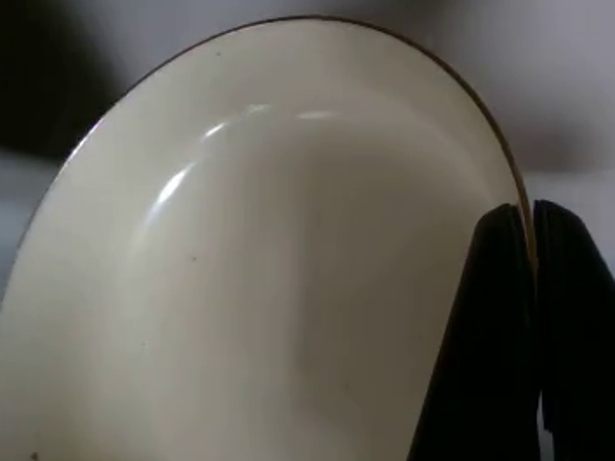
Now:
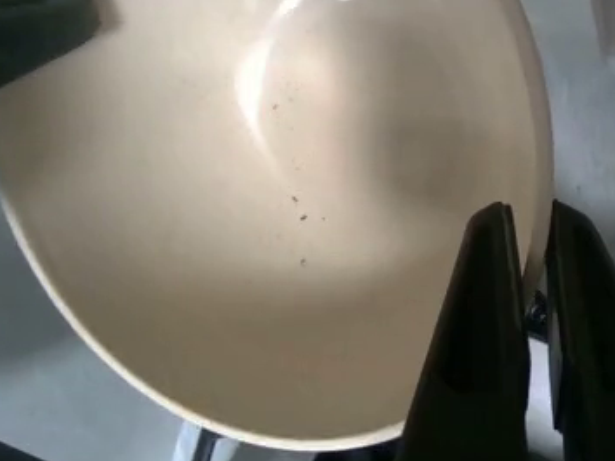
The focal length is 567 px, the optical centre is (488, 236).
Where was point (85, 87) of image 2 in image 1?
out of view
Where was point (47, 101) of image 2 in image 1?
out of view
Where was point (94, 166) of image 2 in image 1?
out of view
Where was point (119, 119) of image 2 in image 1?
out of view
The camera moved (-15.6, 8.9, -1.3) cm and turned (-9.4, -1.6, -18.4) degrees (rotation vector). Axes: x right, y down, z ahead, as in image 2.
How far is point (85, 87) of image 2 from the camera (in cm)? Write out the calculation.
Same point in image 1: out of view, so can't triangulate
Depth by eye: about 18.1 cm
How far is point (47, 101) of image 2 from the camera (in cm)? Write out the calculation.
Same point in image 1: out of view, so can't triangulate
Depth by eye: about 17.7 cm
